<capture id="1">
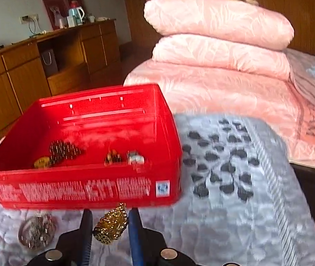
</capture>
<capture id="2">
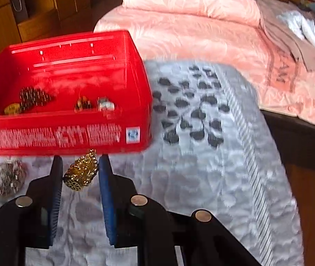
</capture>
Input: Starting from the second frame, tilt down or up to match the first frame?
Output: up
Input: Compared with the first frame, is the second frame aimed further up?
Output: no
